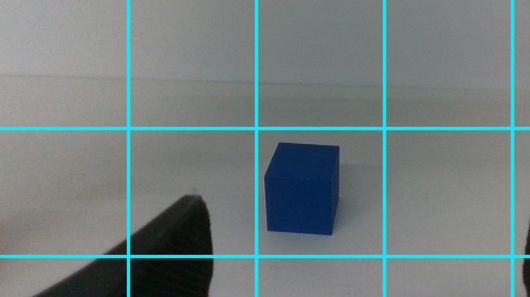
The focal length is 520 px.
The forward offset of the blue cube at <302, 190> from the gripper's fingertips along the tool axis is 23 cm.
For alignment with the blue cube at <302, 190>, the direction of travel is left.
